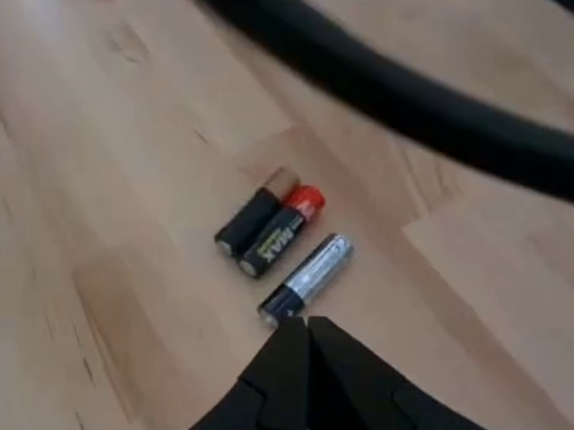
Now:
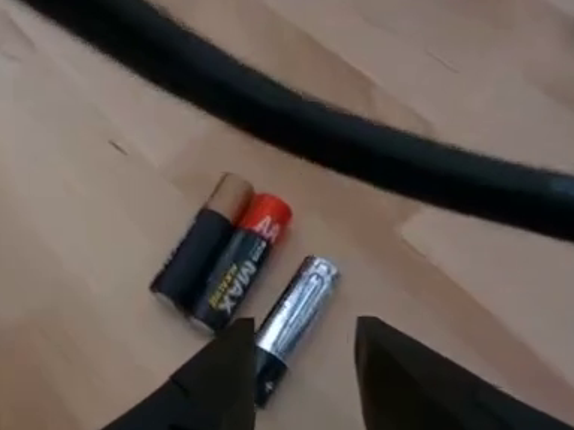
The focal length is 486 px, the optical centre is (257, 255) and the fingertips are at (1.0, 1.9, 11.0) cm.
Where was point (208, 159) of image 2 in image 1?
[269, 155]
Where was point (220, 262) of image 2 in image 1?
[268, 225]
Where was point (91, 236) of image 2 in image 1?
[175, 196]
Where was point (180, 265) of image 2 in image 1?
[238, 224]
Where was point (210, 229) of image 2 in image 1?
[264, 203]
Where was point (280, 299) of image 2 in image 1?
[308, 257]
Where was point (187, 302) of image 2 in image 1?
[240, 249]
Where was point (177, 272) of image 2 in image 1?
[236, 229]
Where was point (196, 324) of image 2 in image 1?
[245, 265]
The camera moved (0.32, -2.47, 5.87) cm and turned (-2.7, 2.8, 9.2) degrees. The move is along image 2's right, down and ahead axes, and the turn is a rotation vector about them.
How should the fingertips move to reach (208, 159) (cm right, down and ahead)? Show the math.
Match in image 1: (269, 155)
Lens distortion: small
With the camera's turn undone = (269, 155) rotated by (2.7, -2.8, -9.2) degrees = (227, 132)
Parallax in y = 132 - 159 = -27 px
Pixels from centre = 132 - 255 = -123 px
Depth = (focal length * move down - pixels from centre * move ahead) / parallax = (486 * (-2.47) - (-123) * 5.87) / (-27) = (-1200.42 - (-722.01)) / (-27) = -478.41 / (-27) = 17.7 cm
Right of the camera = (x - centre x) * depth / focal length = (208 - 257) * 17.7 / 486 = -1.8 cm
Down from the camera = (y - centre y) * depth / focal length = (159 - 255) * 17.7 / 486 = -3.5 cm
From the fingertips = (right, down, depth) - fingertips = (-1.8, -3.5, 17.7) - (1.0, 1.9, 11.0) = (-2.8, -5.4, 6.7) cm
Would the fingertips close on that exact spot? no
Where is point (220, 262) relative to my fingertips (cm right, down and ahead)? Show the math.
Match in image 1: (268, 225)
Lens distortion: small
With the camera's turn undone = (268, 225) rotated by (2.7, -2.8, -9.2) degrees = (238, 203)
Parallax in y = 203 - 262 = -59 px
Pixels from centre = 203 - 255 = -52 px
Depth = (focal length * move down - pixels from centre * move ahead) / parallax = (486 * (-2.47) - (-52) * 5.87) / (-59) = (-1200.42 - (-305.24)) / (-59) = -895.18 / (-59) = 15.2 cm
Right of the camera = (x - centre x) * depth / focal length = (220 - 257) * 15.2 / 486 = -1.2 cm
Down from the camera = (y - centre y) * depth / focal length = (262 - 255) * 15.2 / 486 = 0.2 cm
From the fingertips = (right, down, depth) - fingertips = (-1.2, 0.2, 15.2) - (1.0, 1.9, 11.0) = (-2.2, -1.7, 4.2) cm
Would the fingertips close on that exact spot? no
